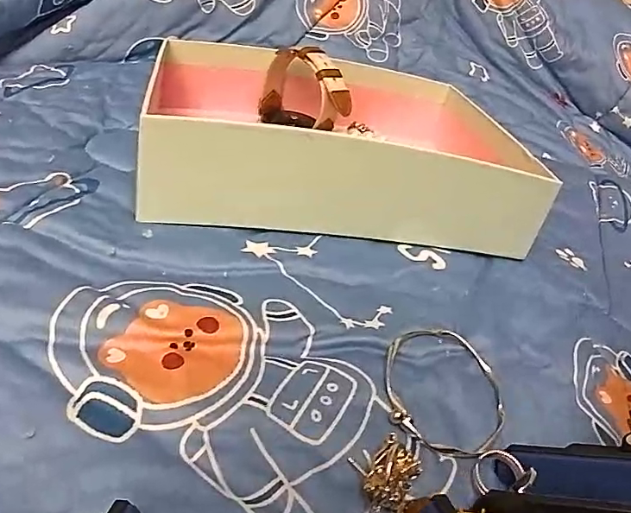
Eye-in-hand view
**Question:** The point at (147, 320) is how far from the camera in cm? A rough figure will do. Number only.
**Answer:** 17

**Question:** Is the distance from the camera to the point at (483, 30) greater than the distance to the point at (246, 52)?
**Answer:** yes

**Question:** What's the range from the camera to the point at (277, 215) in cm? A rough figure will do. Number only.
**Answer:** 23

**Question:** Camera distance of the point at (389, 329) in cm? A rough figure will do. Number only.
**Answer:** 20

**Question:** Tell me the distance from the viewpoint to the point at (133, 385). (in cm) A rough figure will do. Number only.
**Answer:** 14

